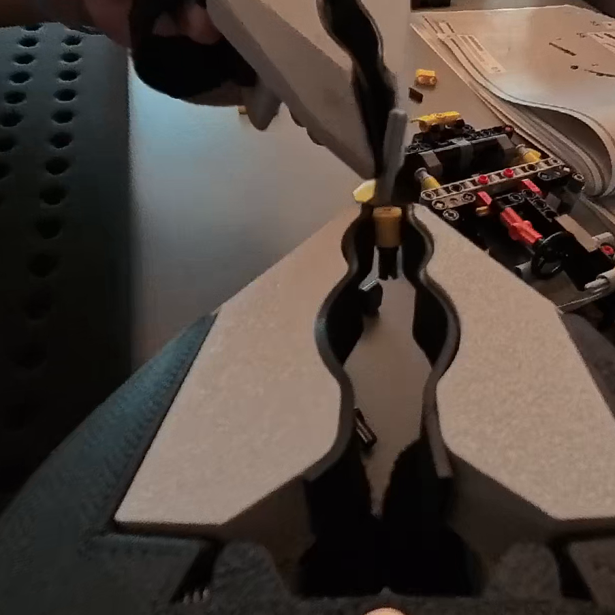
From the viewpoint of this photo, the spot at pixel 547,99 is 336 millimeters away.
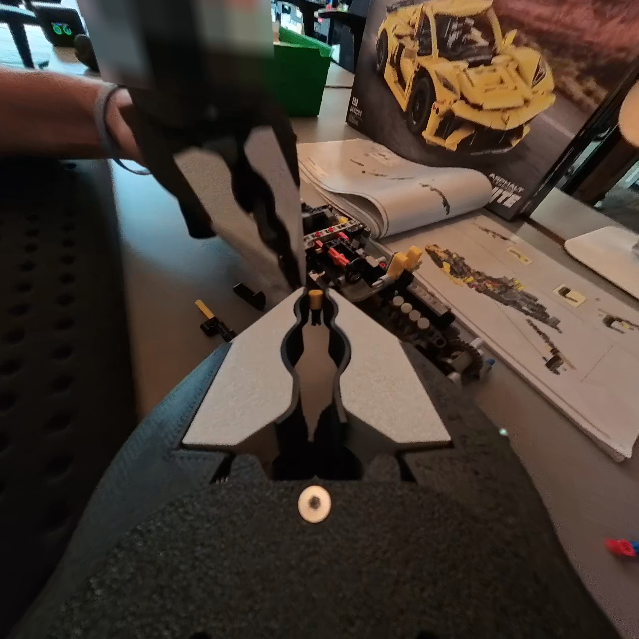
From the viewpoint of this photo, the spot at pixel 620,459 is 179 millimeters away.
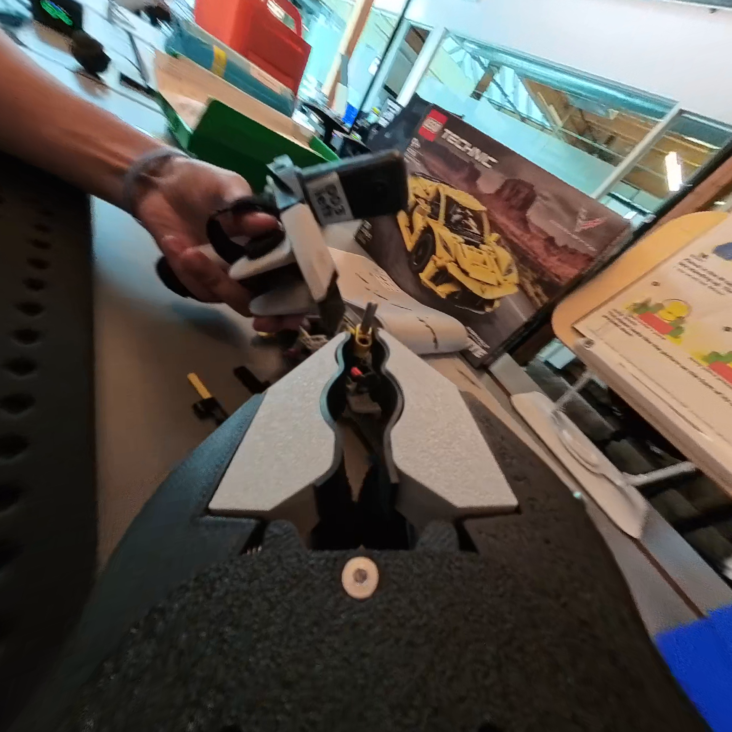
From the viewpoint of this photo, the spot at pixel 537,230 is 430 millimeters away.
